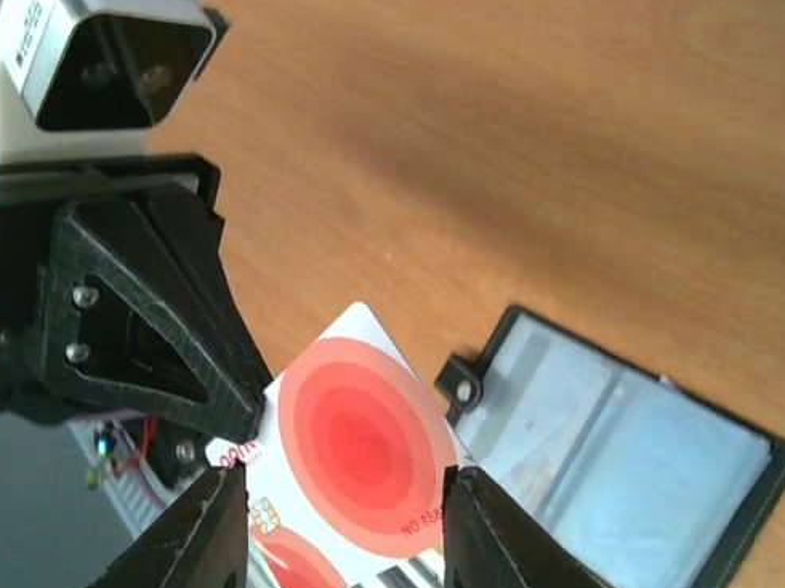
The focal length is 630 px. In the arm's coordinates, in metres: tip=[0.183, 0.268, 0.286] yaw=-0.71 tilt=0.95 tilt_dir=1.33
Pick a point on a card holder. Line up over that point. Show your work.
Card holder: pixel (656, 486)
Going straight down, the gripper lands at: (636, 506)
Gap right in the image ≈ 0.011 m
Gap up in the image ≈ 0.009 m
Image right, in the arm's axes = (cos(yaw), sin(yaw)) = (cos(-0.71), sin(-0.71)) = (0.758, -0.652)
Image up, in the arm's axes = (-sin(yaw), cos(yaw)) = (0.652, 0.758)
Move = gap right × image right + gap up × image up = 0.011 × (0.758, -0.652) + 0.009 × (0.652, 0.758) = (0.014, 0.000) m
Target = tip + move = (0.183, 0.268) + (0.014, 0.000) = (0.197, 0.268) m
Length of the move = √(0.014² + 0.000²) = 0.014 m
Lined up to begin with (within 0.02 m)? 0.014 < 0.02, so yes
